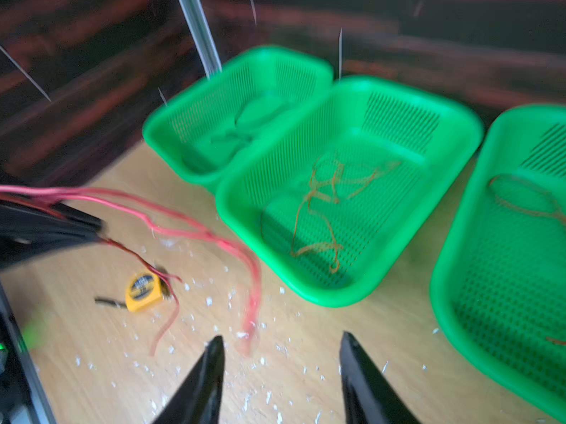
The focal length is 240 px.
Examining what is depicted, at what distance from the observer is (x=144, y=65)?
64.5 cm

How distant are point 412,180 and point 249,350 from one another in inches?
14.67

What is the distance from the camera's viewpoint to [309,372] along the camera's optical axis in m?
0.31

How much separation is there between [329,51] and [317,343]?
52.4 centimetres

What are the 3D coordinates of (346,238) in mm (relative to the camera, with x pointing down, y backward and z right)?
(41, -390, 103)

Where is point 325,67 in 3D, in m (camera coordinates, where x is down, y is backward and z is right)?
(-0.288, -0.506, 0.090)

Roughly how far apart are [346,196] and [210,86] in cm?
40.3

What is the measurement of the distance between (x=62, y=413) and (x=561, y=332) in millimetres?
647

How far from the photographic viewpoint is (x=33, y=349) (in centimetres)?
38.6

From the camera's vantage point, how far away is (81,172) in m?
0.63

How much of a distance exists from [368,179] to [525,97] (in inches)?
9.74

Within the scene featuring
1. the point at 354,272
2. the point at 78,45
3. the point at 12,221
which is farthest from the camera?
the point at 78,45

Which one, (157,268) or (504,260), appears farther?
(157,268)

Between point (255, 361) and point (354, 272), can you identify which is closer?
point (255, 361)

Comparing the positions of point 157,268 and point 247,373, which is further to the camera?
point 157,268

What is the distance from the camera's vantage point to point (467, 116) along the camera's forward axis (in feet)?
1.20

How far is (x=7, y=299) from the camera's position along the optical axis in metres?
0.45

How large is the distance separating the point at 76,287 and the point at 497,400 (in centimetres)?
64.2

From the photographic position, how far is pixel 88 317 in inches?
15.74

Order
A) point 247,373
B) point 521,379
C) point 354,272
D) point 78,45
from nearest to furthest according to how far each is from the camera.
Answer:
point 521,379 < point 247,373 < point 354,272 < point 78,45

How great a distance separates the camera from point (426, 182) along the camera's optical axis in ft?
1.37

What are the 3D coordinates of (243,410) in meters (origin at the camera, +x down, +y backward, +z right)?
(0.232, -0.299, -0.049)

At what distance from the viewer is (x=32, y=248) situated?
0.19 meters
